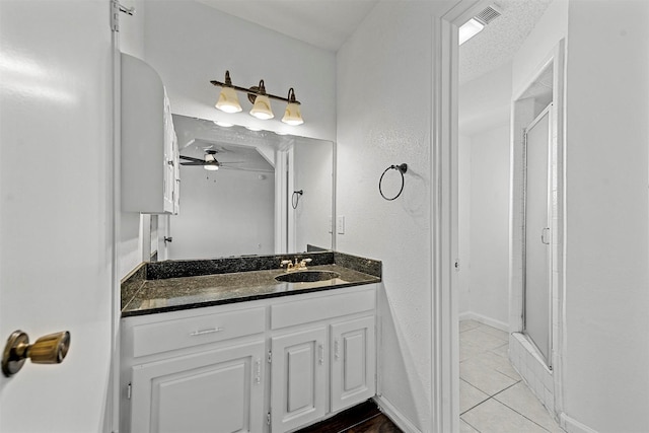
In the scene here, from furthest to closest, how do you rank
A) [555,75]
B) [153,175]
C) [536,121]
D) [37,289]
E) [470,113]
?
[470,113] > [536,121] > [555,75] > [153,175] > [37,289]

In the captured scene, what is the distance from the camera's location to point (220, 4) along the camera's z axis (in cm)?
183

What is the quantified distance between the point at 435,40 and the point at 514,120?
1299 millimetres

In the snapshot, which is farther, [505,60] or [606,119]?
[505,60]

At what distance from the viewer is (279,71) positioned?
210 cm

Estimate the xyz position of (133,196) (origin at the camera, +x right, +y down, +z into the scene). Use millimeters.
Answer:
(-779, -83, 1140)

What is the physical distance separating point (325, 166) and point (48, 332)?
197 cm

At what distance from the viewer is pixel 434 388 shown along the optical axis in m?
1.39

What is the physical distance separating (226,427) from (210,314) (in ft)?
1.79

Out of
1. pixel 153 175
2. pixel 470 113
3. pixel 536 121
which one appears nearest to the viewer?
pixel 153 175

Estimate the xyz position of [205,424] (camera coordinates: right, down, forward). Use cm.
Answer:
(-54, 94, 127)

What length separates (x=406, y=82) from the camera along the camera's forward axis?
159cm

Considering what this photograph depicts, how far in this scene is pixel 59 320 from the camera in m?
0.55

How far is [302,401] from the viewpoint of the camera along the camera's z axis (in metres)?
1.51

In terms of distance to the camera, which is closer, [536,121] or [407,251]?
[407,251]

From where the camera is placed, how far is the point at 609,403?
1.37 meters

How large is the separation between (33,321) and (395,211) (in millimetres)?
1515

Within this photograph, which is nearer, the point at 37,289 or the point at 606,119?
the point at 37,289

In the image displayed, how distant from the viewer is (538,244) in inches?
81.9

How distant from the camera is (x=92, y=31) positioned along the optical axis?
785 mm

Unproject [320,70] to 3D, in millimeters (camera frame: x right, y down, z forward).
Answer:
(-29, -1186, 2271)

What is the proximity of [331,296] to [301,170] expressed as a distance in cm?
106

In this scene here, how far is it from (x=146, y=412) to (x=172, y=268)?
77 cm
